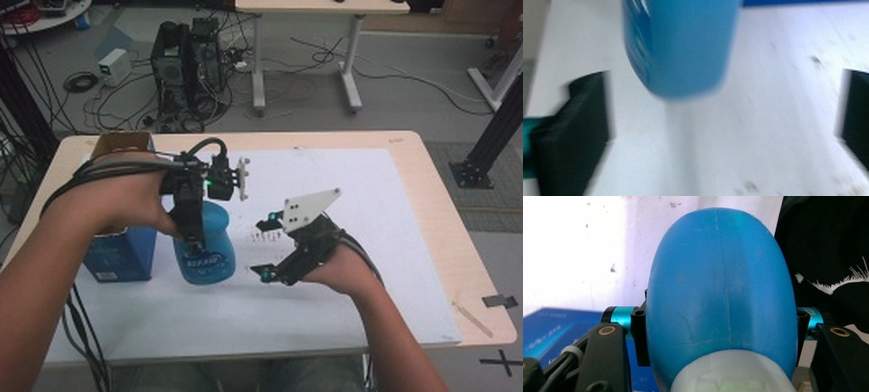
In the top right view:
In the real scene, pixel (859,138) and pixel (780,117) are separated by 17 cm, point to point.
Pixel (532,167) appears at a camera distance of 7 cm.
Of pixel (770,165) and pixel (859,138), the camera is farther from pixel (770,165).
Depth-wise, of pixel (533,101) and pixel (752,62), the nearer is pixel (533,101).
Along the camera's viewing axis, pixel (780,117) is 26 cm out.
From the viewpoint of this photo, pixel (717,126) is 26 cm away.
